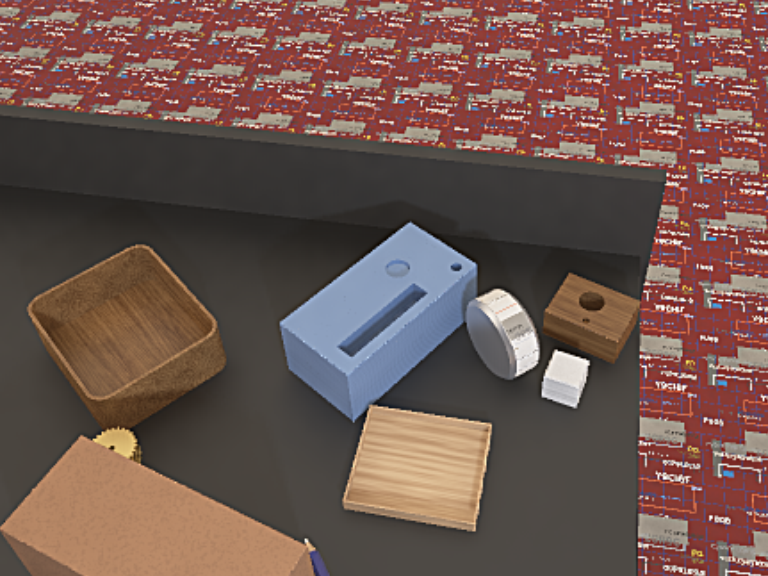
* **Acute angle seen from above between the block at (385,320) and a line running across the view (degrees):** 46
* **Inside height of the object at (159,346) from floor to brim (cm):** 5
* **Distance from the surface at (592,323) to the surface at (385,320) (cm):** 21
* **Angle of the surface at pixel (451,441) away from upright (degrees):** 90
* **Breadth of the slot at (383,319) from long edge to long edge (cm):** 2
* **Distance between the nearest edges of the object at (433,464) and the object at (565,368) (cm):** 6
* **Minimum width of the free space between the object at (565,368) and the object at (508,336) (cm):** 1
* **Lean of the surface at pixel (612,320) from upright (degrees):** 90
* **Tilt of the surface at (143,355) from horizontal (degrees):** 0
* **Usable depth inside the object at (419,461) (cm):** 1
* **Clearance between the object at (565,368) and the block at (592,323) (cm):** 3
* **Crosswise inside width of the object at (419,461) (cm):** 10
